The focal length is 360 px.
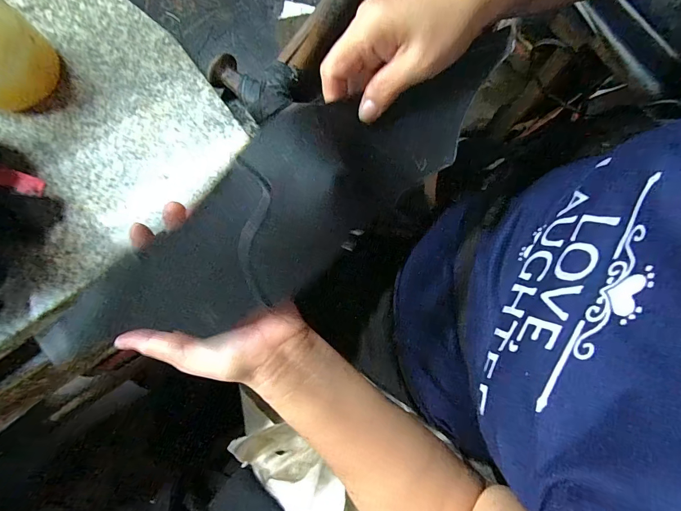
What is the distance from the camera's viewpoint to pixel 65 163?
0.290m

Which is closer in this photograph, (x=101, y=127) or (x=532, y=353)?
(x=532, y=353)

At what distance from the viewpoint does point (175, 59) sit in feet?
0.997

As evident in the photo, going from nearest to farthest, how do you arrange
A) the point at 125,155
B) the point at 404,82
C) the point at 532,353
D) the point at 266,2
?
1. the point at 532,353
2. the point at 404,82
3. the point at 125,155
4. the point at 266,2

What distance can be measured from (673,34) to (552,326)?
440mm

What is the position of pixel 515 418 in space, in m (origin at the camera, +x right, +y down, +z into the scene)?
(0.101, 0.095, 0.207)

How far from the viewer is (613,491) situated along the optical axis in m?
0.149

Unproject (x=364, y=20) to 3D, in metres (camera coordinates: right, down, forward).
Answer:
(0.015, -0.147, 0.223)

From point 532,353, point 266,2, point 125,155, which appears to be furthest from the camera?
point 266,2

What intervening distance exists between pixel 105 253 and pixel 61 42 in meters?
0.199

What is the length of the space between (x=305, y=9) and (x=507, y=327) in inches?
12.67

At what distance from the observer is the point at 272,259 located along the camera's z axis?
0.232 meters

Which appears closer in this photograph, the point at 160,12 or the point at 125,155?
the point at 125,155

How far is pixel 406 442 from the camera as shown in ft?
0.862

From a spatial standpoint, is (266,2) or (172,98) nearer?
(172,98)

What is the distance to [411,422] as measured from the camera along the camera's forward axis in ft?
0.910

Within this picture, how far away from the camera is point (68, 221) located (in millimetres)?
279

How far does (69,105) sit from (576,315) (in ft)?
1.338

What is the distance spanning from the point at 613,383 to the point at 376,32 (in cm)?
23.4

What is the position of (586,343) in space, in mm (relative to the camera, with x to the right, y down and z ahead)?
(132, 47, 191)

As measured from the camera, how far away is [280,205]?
22.0cm

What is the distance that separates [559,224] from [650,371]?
0.119 metres

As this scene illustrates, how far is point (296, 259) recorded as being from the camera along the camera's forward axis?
0.794 feet
